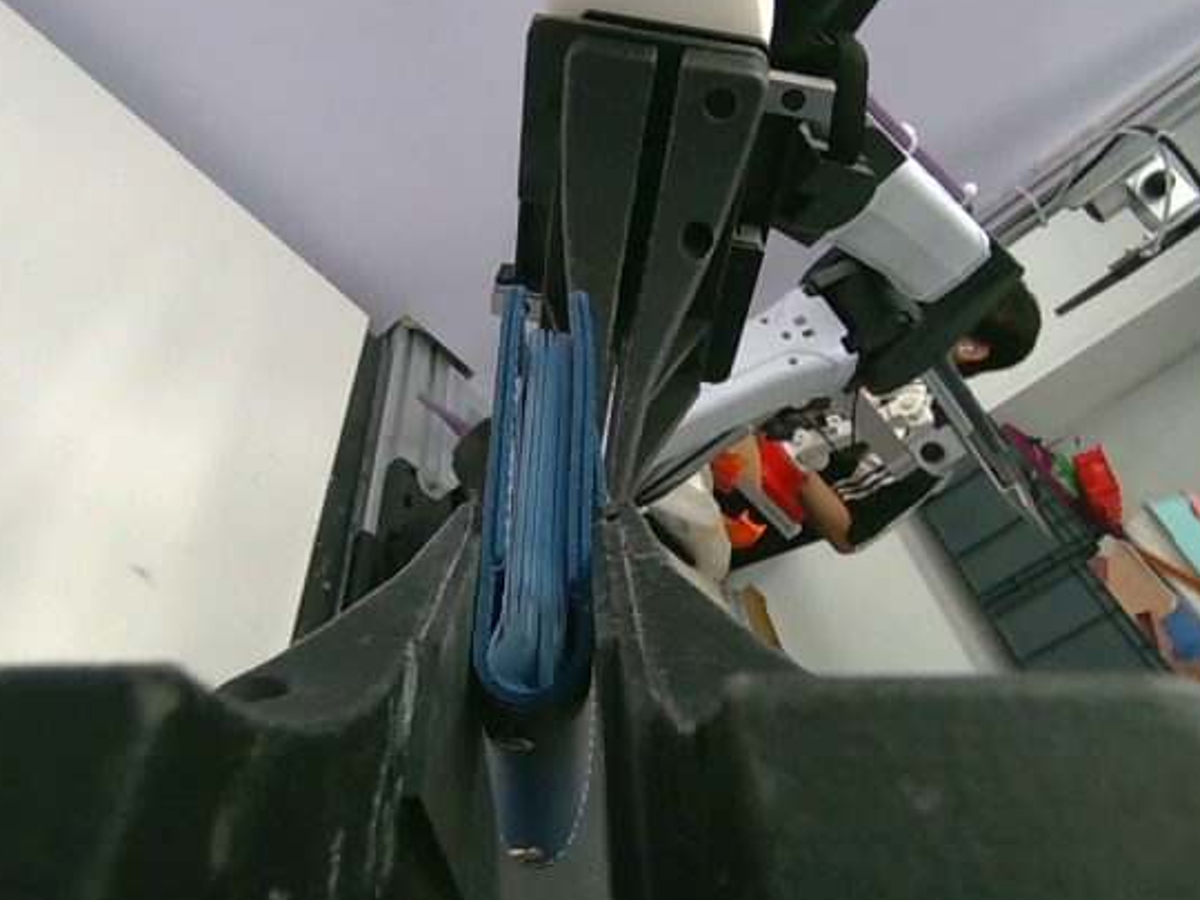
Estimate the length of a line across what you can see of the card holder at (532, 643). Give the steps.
Actual size ≈ 8.8 cm
Edge pixels: (526, 863), (546, 330)
Size in the image = √((546 − 526)² + (863 − 330)²) = 533 px
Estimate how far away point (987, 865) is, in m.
0.029
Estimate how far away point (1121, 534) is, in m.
2.338
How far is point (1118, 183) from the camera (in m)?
0.759
